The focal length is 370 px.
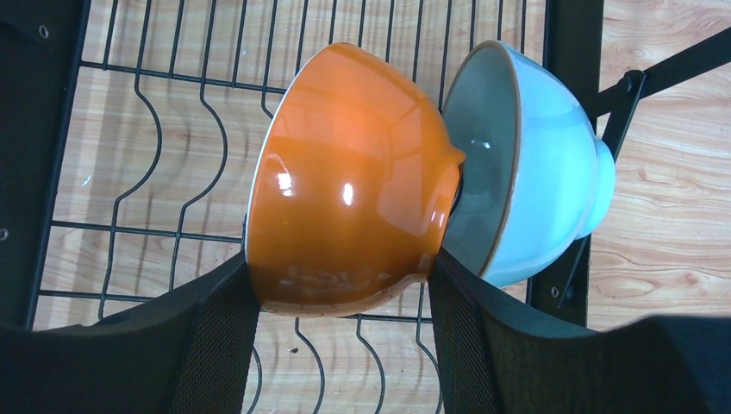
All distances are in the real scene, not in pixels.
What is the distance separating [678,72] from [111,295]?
301 millimetres

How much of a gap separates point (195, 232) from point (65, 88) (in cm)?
10.2

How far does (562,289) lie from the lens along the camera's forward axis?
0.629 feet

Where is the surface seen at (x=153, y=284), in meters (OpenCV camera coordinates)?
(-0.127, 0.048, 0.224)

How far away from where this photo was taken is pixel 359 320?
0.235 meters

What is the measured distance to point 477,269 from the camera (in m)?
0.144

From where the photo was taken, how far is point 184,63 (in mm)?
235

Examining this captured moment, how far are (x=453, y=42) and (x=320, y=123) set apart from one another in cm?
18.3

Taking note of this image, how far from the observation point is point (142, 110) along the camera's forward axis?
0.230 metres

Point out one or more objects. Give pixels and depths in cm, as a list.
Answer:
- orange bowl (345,181): 11.0 cm
- pale celadon bowl (534,172): 12.8 cm

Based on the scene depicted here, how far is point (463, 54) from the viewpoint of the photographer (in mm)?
253

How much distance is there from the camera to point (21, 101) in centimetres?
17.1

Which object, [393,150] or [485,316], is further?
[393,150]

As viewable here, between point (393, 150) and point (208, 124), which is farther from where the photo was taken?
point (208, 124)

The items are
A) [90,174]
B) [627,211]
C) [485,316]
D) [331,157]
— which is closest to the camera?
[485,316]

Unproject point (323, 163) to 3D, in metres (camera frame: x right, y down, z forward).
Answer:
(-0.011, -0.012, 0.109)

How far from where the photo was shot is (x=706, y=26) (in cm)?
28.5

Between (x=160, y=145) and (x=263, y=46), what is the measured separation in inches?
3.58
